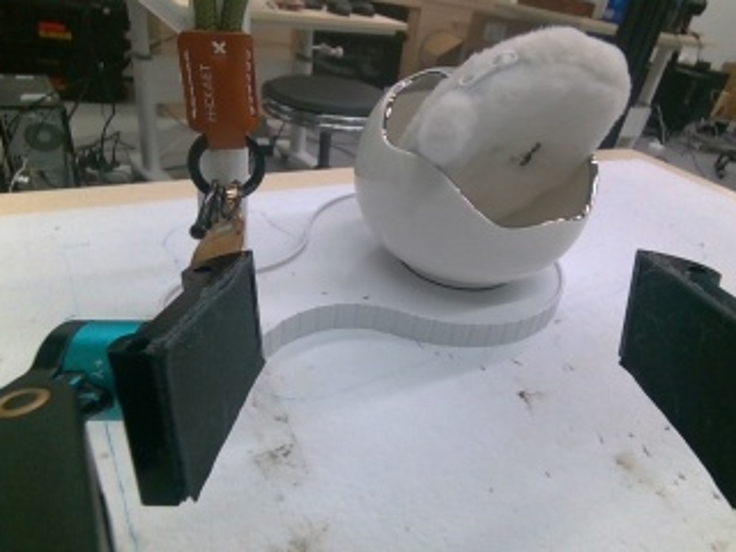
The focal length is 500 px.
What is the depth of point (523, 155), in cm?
27.8
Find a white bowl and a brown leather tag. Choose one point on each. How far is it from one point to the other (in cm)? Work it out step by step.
White bowl: at (461, 249), depth ≈ 24.5 cm
Brown leather tag: at (217, 60), depth ≈ 17.2 cm
Offset in the image plane ≈ 11.3 cm
Depth offset = 24.5 − 17.2 = 7.3 cm
Distance = √(offset in the image plane² + depth offset²) = √(11.3² + 7.3²) = 13.5 cm
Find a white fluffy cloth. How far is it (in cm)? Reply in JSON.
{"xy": [514, 120], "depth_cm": 22.2}
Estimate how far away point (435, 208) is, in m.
0.236
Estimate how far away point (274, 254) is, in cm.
29.3
